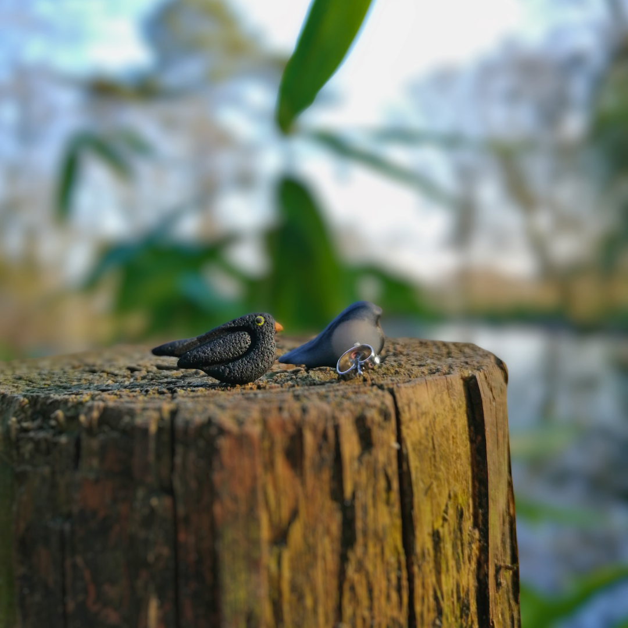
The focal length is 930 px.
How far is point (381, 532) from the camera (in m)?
0.104
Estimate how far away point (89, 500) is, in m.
0.101
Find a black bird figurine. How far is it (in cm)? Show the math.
Location: (229, 349)
Edges: (154, 354), (273, 343)
Apparent span = √((273 − 154)² + (354 − 343)²) = 120 px
True span ≈ 1.5 cm
Distance = focal length × true span / apparent span = 930 × 1.5 / 120 = 11.6 cm
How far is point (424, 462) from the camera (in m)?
0.107
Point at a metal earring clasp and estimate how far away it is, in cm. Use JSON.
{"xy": [356, 361], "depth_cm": 12.2}
